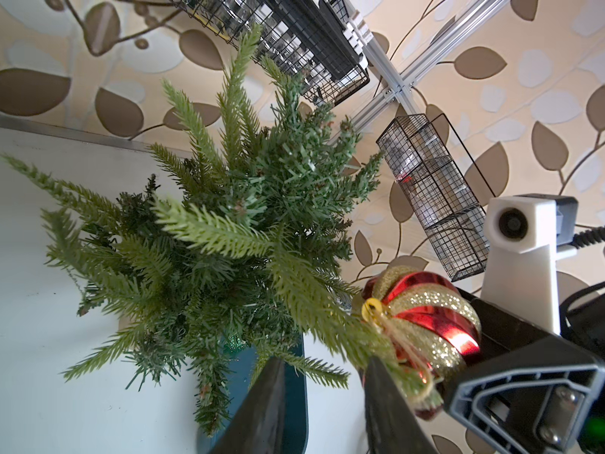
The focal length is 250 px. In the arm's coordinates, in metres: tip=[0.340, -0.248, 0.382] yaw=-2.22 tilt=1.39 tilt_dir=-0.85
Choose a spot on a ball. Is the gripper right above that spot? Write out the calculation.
Ball: at (427, 314)
Spot straight below the gripper: below the picture
Offset right in the picture ≈ 0.055 m
Offset up in the picture ≈ 0.034 m
Picture right, in the arm's axes = (cos(yaw), sin(yaw)) = (cos(-2.22), sin(-2.22)) = (-0.605, -0.797)
Picture up, in the arm's axes = (-sin(yaw), cos(yaw)) = (0.797, -0.605)
Move = offset right × picture right + offset up × picture up = 0.055 × (-0.605, -0.797) + 0.034 × (0.797, -0.605) = (-0.006, -0.064) m
Target = tip + move = (0.340, -0.248) + (-0.006, -0.064) = (0.334, -0.312) m
Distance to move = √((-0.006)² + (-0.064)²) = 0.064 m
Lined up (within 0.02 m)? 0.064 ≥ 0.02, so no
